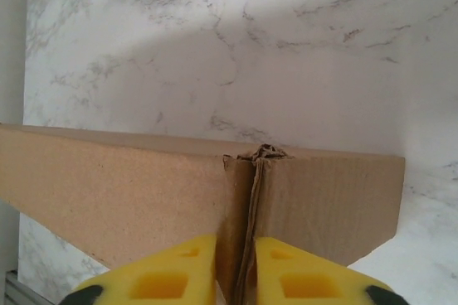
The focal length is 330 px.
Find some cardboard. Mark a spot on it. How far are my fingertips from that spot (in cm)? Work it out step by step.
Where the fingertips would meet: at (235, 252), depth ≈ 9.3 cm
Cardboard: at (126, 196), depth ≈ 12.2 cm
Forward = object depth − fingertip depth = 12.2 − 9.3 = 2.9 cm
Right of the fingertips ≈ -4.1 cm
Down from the fingertips ≈ -1.0 cm
Distance = √(forward² + right² + down²) = √(2.9² + (-4.1)² + (-1.0)²) = 5.1 cm
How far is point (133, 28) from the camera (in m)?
0.416
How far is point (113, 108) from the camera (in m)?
0.439
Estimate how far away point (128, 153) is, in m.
0.120
